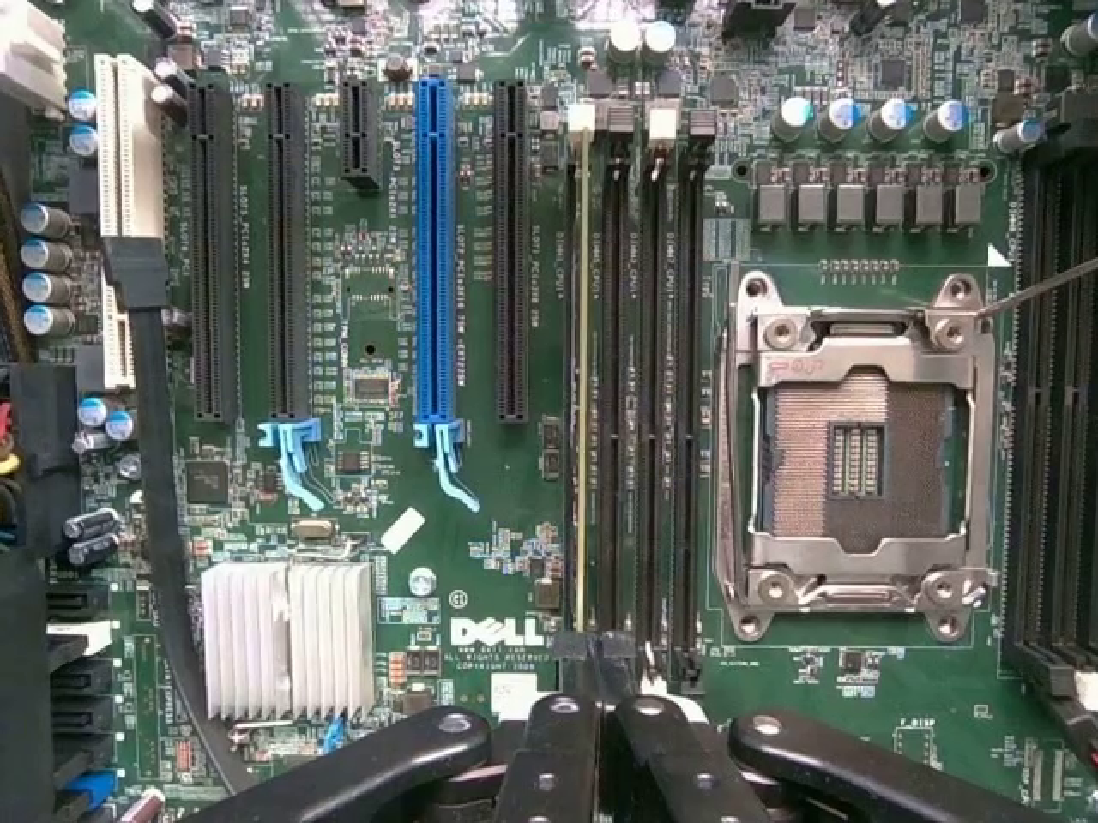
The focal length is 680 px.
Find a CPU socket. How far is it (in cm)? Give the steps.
Pixel: (860, 410)
Edge pixels: (855, 610), (858, 308)
Size in the image = √((858 - 855)² + (610 - 308)²) = 302 px
Real size ≈ 8.3 cm
Depth = focal length · real size / size in the image = 680 · 8.3 / 302 = 18.7 cm
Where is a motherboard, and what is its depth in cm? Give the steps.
Pixel: (580, 318)
Edge pixels: (59, 411), (1086, 411)
Size in the image = 1086 - 59 = 1027 px
Real size ≈ 28.1 cm
Depth = focal length · real size / size in the image = 680 · 28.1 / 1027 = 18.6 cm
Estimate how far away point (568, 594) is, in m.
0.189
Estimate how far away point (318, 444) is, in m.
0.190
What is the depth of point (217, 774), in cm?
18.7
